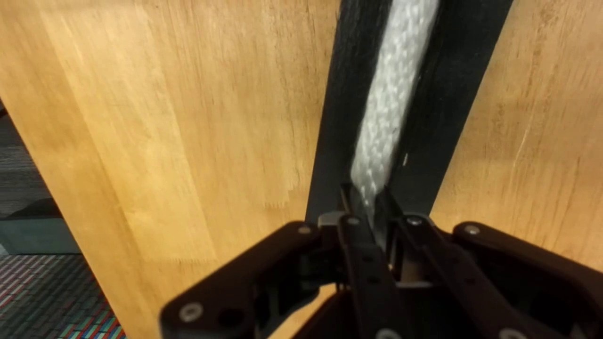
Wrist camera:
> How far away from the viewer does the long flat black bar at pixel (336, 94) sit?
16.6 centimeters
> Could you estimate how far the spot at (237, 105) is from the camera?
24.1 centimeters
> Which sits closer to the camera, the spot at (52, 193) or the spot at (488, 316), in this frame?
the spot at (488, 316)
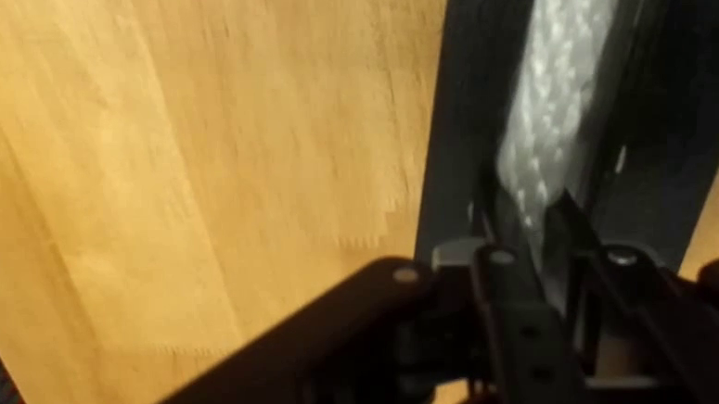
> How far away from the viewer does the spot at (386, 301) sit?
11.3 centimeters
> Could you estimate how far the spot at (340, 133) is from the camera?
24.2 centimeters
> Which sits closer to the camera, the spot at (554, 145) or the spot at (266, 226), in this frame?
the spot at (554, 145)
